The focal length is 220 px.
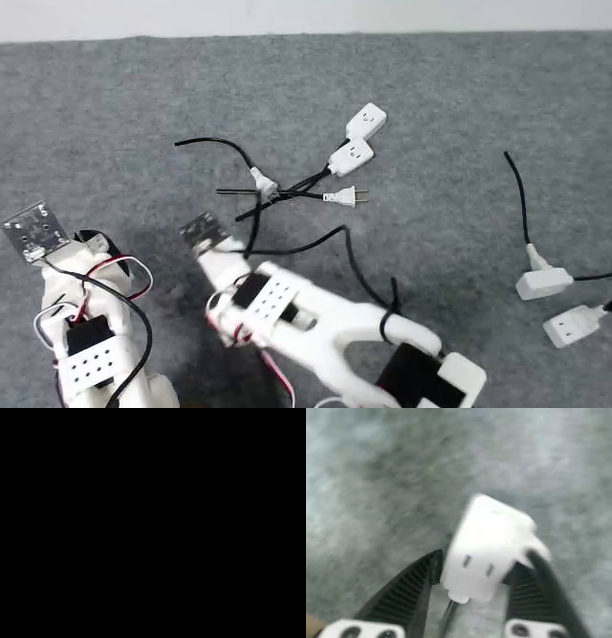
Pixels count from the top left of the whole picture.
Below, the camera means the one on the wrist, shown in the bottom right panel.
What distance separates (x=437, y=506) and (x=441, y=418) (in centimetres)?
5.1

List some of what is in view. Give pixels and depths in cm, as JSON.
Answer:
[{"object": "white socket", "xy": [490, 534], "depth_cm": 10.6}]

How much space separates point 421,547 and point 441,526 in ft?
0.060

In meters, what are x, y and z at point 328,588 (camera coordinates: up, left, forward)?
(-0.047, 0.088, 0.149)

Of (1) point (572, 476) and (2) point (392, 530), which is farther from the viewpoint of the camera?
(2) point (392, 530)

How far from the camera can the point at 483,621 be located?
142 mm

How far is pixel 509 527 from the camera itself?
0.105 meters

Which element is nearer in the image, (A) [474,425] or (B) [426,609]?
(B) [426,609]

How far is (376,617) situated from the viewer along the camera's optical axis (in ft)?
0.262

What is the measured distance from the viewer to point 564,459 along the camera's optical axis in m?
0.116

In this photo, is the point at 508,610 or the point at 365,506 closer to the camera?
the point at 508,610

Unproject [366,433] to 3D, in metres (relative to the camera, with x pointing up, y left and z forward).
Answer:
(0.051, 0.053, 0.129)

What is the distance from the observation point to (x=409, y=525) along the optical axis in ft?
0.447

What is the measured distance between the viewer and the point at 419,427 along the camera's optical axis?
0.417 ft

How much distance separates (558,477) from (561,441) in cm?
1.9

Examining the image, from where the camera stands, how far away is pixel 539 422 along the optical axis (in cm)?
11.5

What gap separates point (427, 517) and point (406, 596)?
0.054 metres

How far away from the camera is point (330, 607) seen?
0.151 m
